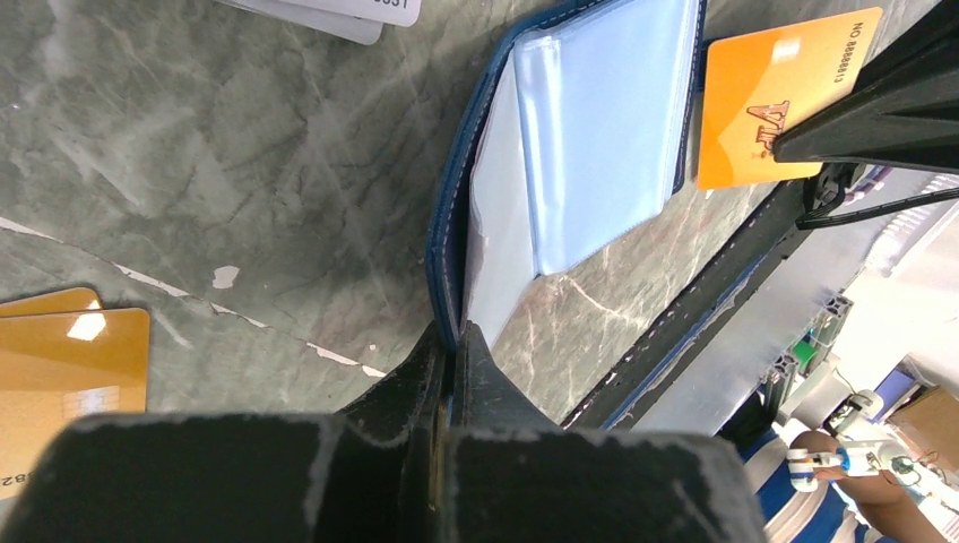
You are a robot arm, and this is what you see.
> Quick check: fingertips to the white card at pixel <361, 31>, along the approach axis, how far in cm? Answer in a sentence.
The axial distance from the jaws to the white card at pixel <361, 31> is 2.9 centimetres.
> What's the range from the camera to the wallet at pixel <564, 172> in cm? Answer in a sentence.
The camera sees the wallet at pixel <564, 172> at a depth of 16.5 centimetres.
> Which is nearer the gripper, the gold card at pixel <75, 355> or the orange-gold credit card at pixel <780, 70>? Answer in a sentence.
Looking at the orange-gold credit card at pixel <780, 70> and the gold card at pixel <75, 355>, the one closer to the robot's fingers is the gold card.
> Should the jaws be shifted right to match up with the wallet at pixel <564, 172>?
Yes.
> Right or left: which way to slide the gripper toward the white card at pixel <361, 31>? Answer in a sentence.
Aligning the TCP with the white card at pixel <361, 31> requires a shift to the left.
